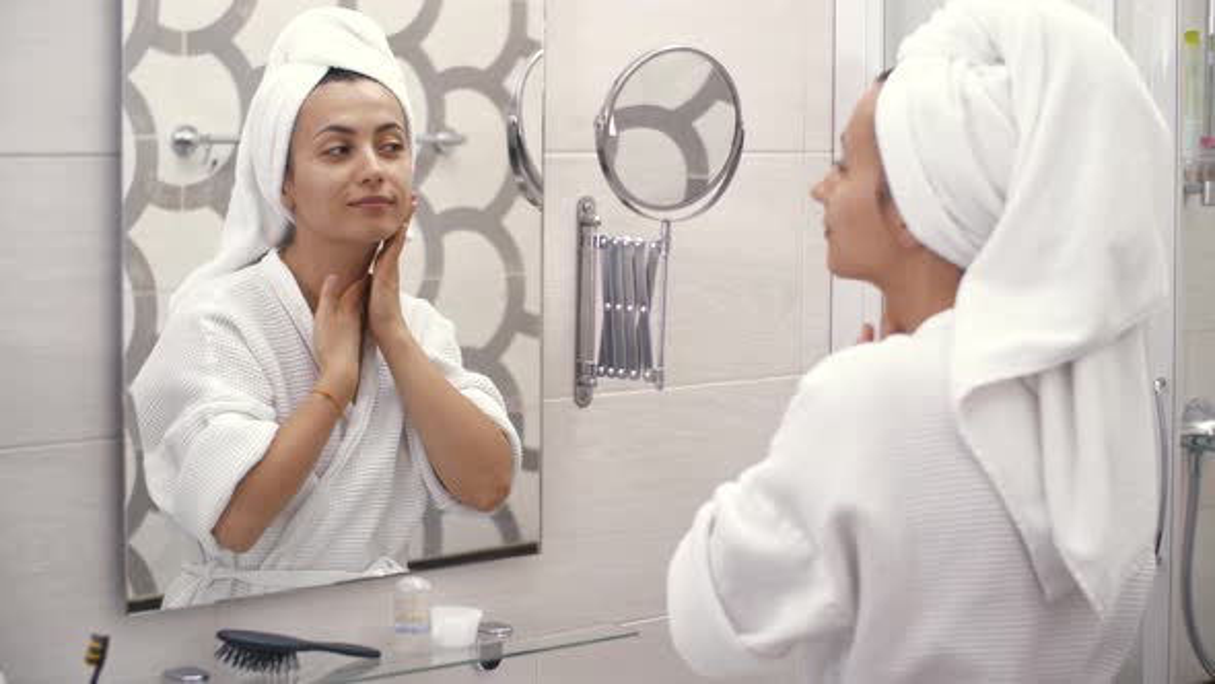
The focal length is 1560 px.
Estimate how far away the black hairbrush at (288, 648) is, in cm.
164.4
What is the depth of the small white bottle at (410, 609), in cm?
177.1
